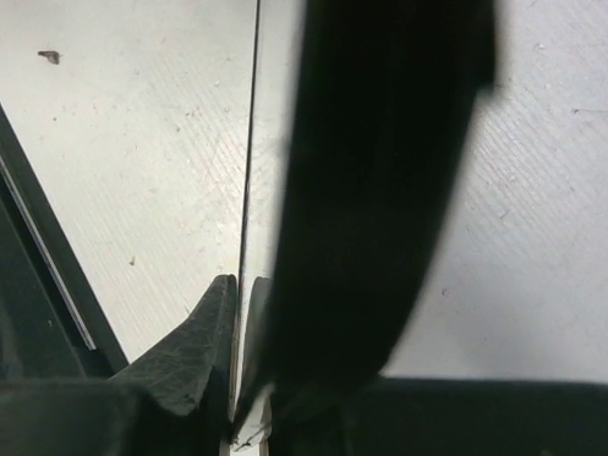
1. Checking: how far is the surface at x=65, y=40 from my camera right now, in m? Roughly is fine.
0.36 metres
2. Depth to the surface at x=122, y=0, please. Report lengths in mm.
345 millimetres
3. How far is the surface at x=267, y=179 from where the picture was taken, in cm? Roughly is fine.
31 centimetres
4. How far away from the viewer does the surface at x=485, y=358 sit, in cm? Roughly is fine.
27 centimetres
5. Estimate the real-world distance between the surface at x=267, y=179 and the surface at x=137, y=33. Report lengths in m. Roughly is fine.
0.14 metres
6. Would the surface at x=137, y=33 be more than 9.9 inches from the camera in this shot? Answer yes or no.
yes
